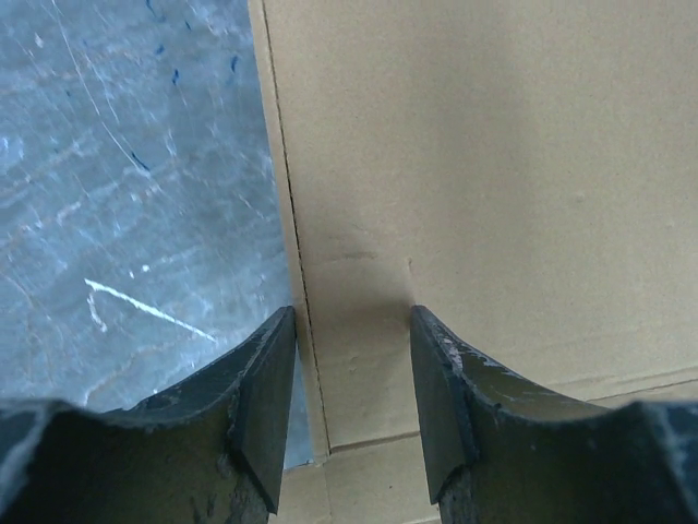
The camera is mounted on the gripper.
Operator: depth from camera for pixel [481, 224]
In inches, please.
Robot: 7.1 in
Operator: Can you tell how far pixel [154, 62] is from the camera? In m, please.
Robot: 0.194 m
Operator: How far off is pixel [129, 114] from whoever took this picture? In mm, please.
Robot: 195 mm
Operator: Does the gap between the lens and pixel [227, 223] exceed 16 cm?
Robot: yep
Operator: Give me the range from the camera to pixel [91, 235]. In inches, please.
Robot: 7.7 in
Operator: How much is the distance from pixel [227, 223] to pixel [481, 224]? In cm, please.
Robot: 11.6 cm
